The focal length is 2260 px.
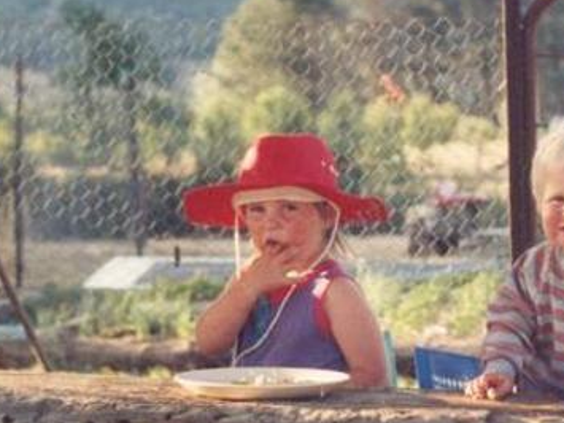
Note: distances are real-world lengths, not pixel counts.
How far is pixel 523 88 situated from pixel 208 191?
6.12 feet

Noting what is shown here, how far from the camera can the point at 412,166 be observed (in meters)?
13.1

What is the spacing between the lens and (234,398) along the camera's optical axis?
12.2 ft

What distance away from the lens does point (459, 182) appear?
549 inches

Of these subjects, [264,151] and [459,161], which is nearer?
[264,151]

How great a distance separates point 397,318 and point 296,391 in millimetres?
6282

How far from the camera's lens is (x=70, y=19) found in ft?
50.3

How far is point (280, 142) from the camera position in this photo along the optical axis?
14.5 ft

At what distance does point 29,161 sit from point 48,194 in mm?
490

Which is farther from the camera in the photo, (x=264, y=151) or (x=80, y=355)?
(x=80, y=355)

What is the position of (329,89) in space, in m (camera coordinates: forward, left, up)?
(14.65, -0.31, 0.79)

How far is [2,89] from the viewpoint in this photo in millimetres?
18205

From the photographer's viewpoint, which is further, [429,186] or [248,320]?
[429,186]

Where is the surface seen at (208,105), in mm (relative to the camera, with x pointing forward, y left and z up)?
(15059, 487, 704)

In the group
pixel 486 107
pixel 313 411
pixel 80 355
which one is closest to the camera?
pixel 313 411

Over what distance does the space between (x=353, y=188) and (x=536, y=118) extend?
568 centimetres

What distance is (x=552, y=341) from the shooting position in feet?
13.9

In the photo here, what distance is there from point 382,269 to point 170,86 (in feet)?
11.0

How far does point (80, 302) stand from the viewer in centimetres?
1117

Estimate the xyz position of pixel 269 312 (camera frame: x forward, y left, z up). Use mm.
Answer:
(4464, 25, -199)

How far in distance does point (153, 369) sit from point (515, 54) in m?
3.17

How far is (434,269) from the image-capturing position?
11365mm

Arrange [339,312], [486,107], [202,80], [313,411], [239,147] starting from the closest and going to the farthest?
[313,411], [339,312], [486,107], [239,147], [202,80]
